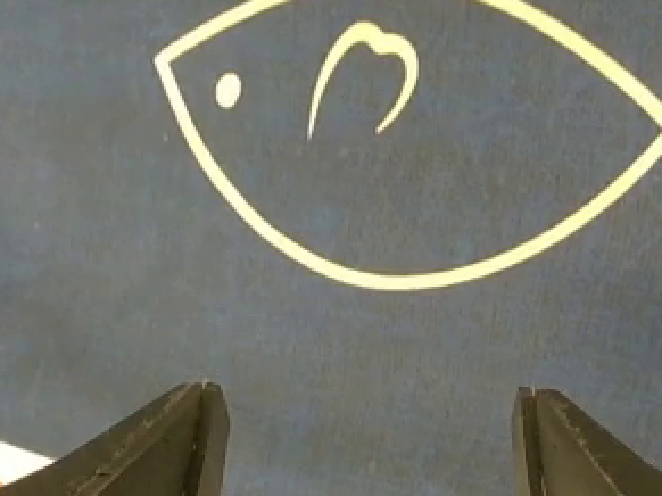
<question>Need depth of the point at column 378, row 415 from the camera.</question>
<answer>The point at column 378, row 415 sits about 31.6 centimeters away.</answer>
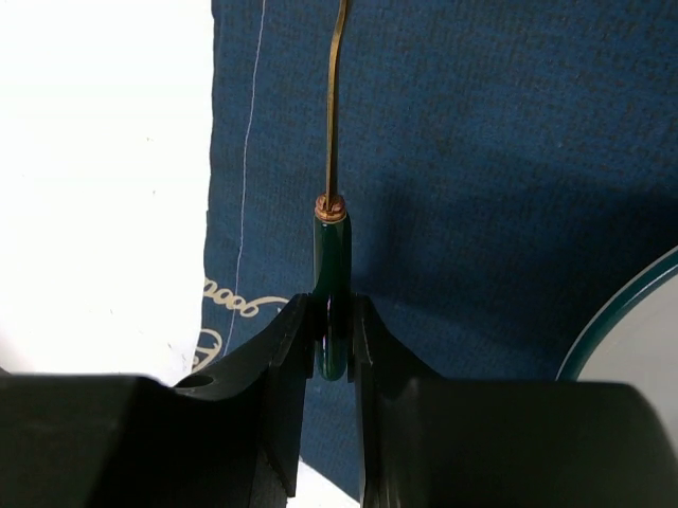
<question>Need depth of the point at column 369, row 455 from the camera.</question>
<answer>The point at column 369, row 455 sits about 5.6 centimeters away.</answer>
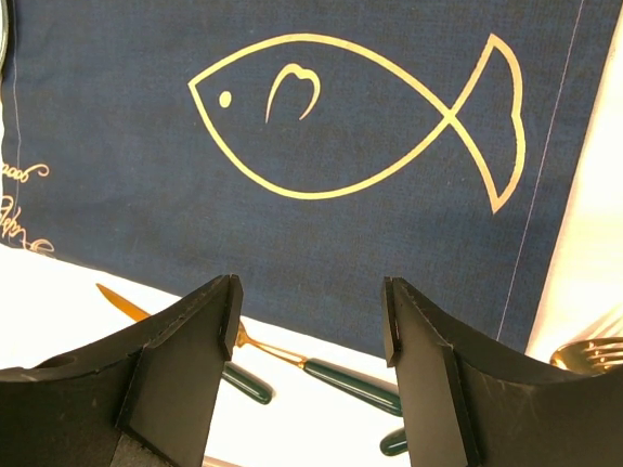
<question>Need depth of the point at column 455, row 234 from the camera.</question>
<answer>The point at column 455, row 234 sits about 26.4 centimeters away.</answer>
